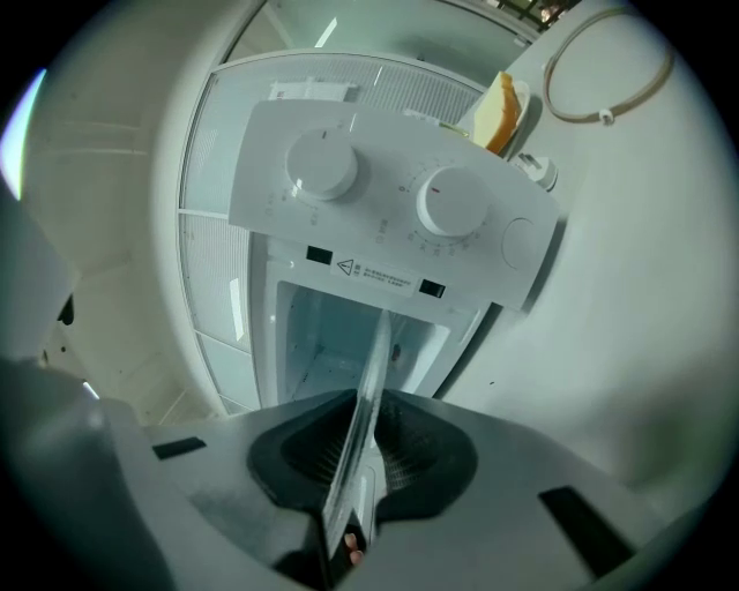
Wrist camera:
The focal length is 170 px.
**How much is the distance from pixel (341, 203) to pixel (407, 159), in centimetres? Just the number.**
5.4

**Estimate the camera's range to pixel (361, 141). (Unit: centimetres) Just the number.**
9.1

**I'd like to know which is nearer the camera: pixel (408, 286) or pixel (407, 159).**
pixel (407, 159)

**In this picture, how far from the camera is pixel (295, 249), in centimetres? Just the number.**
14.6

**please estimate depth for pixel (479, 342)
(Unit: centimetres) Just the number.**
18.4

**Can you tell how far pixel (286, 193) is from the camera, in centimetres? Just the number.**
10.5

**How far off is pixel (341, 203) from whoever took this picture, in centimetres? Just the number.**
11.0

